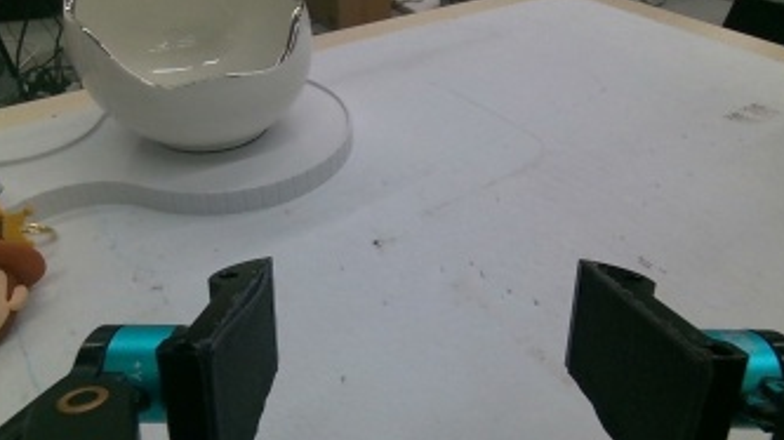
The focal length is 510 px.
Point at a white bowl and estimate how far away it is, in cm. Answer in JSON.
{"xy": [191, 55], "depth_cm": 33.5}
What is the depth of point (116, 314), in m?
0.236
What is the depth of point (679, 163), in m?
0.353
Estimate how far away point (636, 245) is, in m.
0.286
